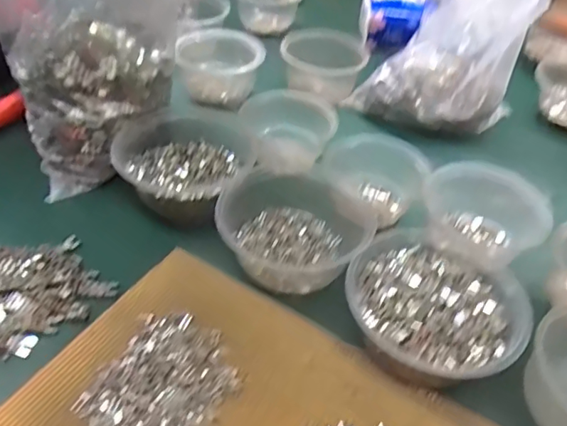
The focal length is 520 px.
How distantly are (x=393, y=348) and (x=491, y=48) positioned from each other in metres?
0.353

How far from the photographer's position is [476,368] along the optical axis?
368 mm

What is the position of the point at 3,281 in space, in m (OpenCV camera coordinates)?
(-0.222, 0.055, 0.414)

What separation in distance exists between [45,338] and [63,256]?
7.9cm

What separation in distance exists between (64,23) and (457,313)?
413 mm

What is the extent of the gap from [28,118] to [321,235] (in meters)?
0.309

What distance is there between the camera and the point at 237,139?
583mm

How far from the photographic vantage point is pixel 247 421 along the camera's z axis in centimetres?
36.3

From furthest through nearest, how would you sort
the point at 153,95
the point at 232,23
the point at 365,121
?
the point at 232,23 > the point at 365,121 > the point at 153,95

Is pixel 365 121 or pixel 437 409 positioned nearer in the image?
pixel 437 409

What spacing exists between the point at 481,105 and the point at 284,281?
0.342 m

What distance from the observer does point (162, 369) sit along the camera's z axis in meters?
0.378

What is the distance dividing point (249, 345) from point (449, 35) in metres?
0.409

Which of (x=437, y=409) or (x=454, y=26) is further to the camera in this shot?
(x=454, y=26)

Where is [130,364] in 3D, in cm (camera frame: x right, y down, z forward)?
(-11.1, 11.0, 37.9)

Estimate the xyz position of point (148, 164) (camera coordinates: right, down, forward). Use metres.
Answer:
(-0.135, -0.048, 0.522)

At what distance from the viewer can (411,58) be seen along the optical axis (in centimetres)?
61.5

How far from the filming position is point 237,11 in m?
0.794

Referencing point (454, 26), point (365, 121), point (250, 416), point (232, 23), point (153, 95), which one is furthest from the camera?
point (232, 23)

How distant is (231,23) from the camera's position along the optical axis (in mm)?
791

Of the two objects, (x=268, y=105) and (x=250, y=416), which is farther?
(x=268, y=105)

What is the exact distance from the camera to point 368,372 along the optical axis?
40.4cm

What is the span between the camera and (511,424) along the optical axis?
38.4 cm
